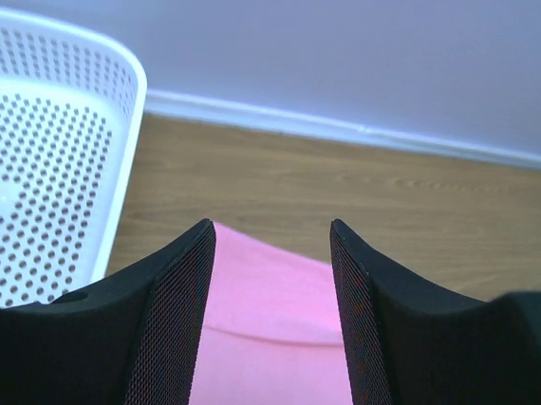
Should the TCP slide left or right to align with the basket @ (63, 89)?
Left.
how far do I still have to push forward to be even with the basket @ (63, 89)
0.290 meters.
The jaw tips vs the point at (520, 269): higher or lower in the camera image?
Higher.
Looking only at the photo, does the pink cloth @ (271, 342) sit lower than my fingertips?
Yes.
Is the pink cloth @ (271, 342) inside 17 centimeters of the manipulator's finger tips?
No.
